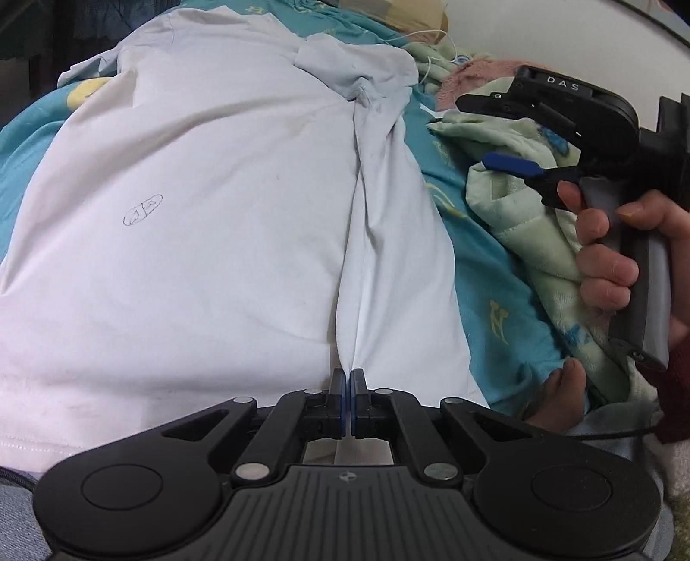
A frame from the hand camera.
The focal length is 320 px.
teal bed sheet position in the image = 487,275
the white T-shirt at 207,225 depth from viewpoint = 7.4 inches
